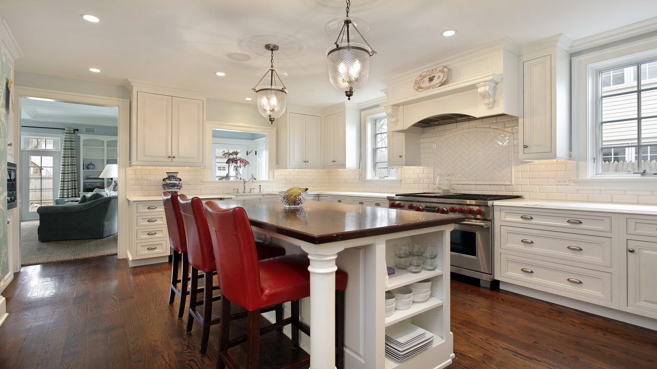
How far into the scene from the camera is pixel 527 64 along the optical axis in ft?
10.6

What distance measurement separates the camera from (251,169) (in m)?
7.68

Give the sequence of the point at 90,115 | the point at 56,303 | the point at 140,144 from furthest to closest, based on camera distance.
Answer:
the point at 90,115, the point at 140,144, the point at 56,303

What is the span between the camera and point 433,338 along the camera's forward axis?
182cm

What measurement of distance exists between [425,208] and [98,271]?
12.8 feet

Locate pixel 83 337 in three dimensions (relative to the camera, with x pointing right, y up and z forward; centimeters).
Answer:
(-170, -106, 227)

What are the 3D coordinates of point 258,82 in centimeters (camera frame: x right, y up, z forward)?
(-92, 132, 424)

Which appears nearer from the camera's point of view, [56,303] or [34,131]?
[56,303]

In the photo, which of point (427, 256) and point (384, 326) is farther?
point (427, 256)

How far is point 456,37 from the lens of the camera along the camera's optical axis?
119 inches

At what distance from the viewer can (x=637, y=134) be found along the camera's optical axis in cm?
292

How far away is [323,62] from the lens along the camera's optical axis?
144 inches

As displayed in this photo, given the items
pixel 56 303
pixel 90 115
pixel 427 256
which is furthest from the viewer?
pixel 90 115

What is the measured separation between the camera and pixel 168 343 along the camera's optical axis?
2184 mm

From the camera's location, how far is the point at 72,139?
25.8ft

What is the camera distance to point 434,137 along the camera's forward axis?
4.41 metres

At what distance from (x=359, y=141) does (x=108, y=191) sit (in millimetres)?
5892

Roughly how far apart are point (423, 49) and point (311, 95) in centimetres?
212

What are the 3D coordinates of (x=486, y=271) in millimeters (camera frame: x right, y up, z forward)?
(1532, -845, 3178)

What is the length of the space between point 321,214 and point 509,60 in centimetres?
252

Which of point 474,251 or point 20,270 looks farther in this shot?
point 20,270

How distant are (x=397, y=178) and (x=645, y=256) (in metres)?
3.07

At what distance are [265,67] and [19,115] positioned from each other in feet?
9.89
